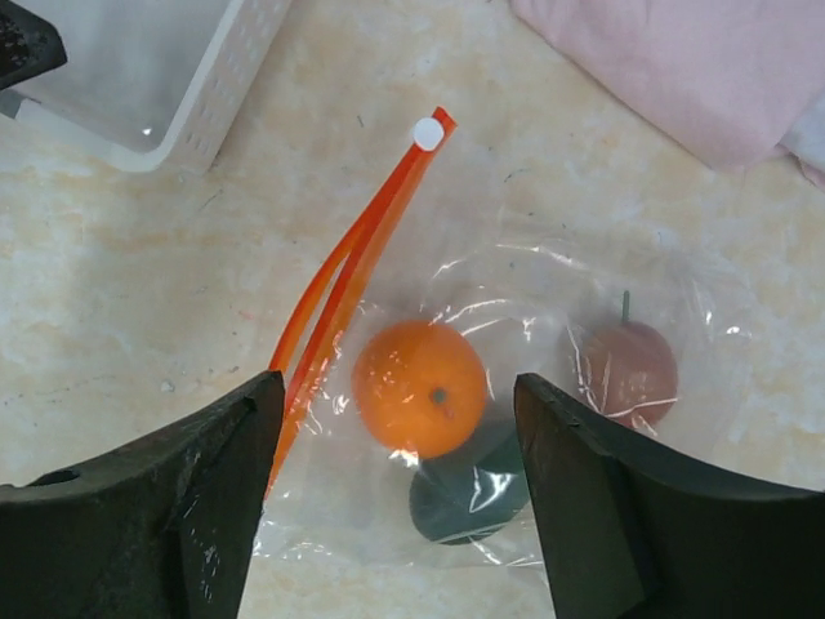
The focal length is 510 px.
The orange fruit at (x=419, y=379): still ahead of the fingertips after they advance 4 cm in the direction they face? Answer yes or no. Yes.
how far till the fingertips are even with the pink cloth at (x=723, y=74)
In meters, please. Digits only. 0.197
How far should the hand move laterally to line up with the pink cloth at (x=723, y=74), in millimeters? right by 176
